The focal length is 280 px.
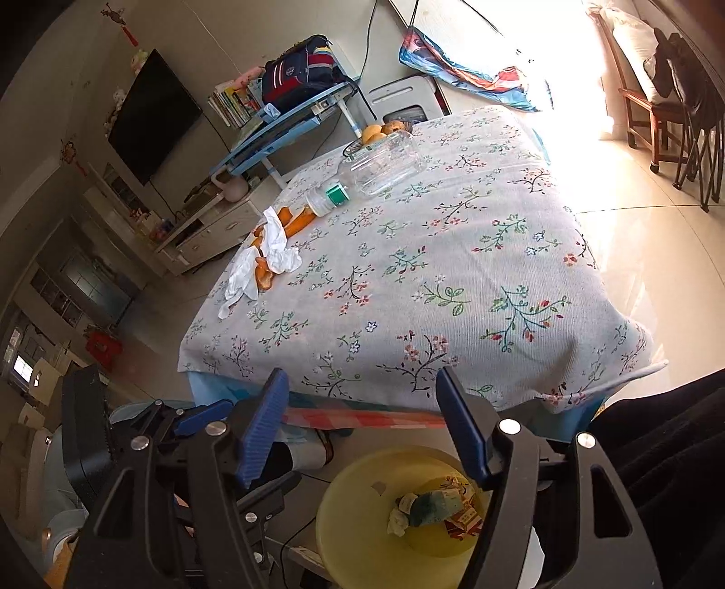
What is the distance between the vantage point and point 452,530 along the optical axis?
334 millimetres

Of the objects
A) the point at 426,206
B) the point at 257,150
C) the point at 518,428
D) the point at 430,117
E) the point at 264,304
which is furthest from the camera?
the point at 257,150

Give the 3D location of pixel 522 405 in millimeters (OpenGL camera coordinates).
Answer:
(100, -63, -146)

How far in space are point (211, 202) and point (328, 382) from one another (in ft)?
5.776

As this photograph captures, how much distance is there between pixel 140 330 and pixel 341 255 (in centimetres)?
314.3

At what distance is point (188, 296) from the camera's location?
6.233ft

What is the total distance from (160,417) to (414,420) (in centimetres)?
29.6

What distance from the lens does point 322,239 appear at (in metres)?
0.332

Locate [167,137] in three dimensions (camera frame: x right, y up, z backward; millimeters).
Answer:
(-1476, 1263, -1431)

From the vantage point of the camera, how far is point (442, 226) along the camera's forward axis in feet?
0.770

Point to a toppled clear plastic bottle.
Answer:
[376,170]

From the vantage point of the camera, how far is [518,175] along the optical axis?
8.82 inches

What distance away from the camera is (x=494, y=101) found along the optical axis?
83.7cm

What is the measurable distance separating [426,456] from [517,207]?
29.4 cm

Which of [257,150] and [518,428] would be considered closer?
[518,428]

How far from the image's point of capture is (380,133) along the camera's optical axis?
0.427 meters

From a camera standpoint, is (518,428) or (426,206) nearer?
(518,428)

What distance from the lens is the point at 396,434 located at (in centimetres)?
56.3
